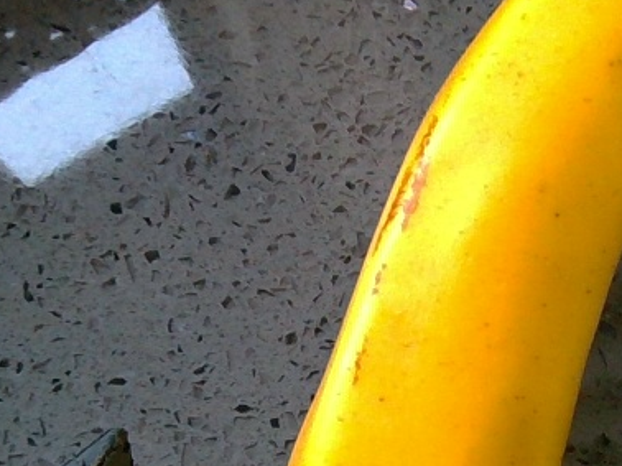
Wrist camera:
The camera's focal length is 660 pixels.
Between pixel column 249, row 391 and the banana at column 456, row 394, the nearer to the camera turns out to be the banana at column 456, row 394.
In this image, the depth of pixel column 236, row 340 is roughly 11 cm.
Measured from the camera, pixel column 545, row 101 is 8 cm away.
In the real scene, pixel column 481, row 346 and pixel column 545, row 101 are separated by 3 cm, point to point.
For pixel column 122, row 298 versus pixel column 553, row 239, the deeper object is pixel column 122, row 298.
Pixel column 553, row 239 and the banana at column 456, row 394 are 2 cm apart.
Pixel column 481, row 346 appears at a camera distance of 7 cm.
